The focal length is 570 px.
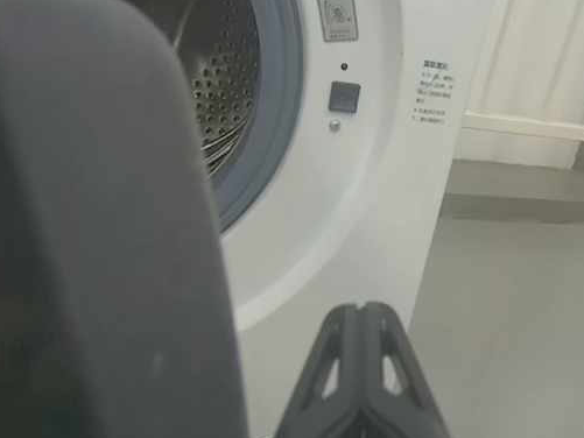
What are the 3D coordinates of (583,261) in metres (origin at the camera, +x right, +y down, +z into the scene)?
(0.651, 0.097, 1.222)

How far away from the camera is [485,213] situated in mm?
1362

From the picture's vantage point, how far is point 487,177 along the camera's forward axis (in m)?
1.447

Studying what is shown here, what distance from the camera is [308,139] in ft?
1.422

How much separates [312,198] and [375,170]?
5.4cm

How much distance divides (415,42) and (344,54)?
5.1 cm

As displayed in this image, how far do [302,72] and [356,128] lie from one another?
0.059 meters

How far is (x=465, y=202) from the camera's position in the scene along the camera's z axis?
133.8cm

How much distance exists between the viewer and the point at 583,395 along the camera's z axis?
831 mm

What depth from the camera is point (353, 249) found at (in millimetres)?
470

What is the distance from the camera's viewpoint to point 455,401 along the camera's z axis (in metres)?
0.795

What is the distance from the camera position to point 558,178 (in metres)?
1.500

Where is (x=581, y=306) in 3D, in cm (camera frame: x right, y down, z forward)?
(55.5, 17.2, 105.1)

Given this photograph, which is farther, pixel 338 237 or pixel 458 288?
pixel 458 288

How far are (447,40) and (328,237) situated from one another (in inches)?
6.96

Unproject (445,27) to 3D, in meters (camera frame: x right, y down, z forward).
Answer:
(0.109, -0.136, 0.398)

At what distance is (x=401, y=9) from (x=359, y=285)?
22.4 cm

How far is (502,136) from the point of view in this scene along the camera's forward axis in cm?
151.3

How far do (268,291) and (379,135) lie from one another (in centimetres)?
15.7
